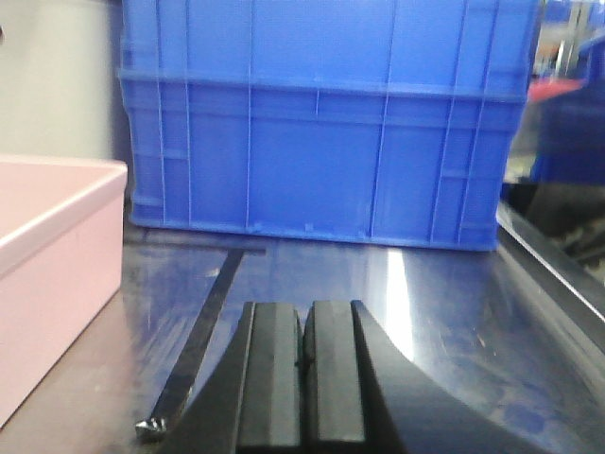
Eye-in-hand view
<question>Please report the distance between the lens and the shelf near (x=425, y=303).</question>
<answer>The shelf near (x=425, y=303) has a depth from the camera of 0.418m.</answer>
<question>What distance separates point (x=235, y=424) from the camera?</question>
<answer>Point (x=235, y=424) has a depth from the camera of 0.069m.</answer>
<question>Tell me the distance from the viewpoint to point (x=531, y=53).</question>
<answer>In camera coordinates, point (x=531, y=53) has a depth of 0.468m.</answer>
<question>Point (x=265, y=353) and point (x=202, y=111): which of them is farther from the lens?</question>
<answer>When point (x=265, y=353) and point (x=202, y=111) are compared by camera distance, the farther is point (x=202, y=111).</answer>
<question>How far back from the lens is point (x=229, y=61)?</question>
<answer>As far as I can tell, point (x=229, y=61) is 0.485m from the camera.</answer>
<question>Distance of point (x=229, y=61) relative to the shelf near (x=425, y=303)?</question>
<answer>The actual distance between the shelf near (x=425, y=303) and point (x=229, y=61) is close to 0.307m.</answer>
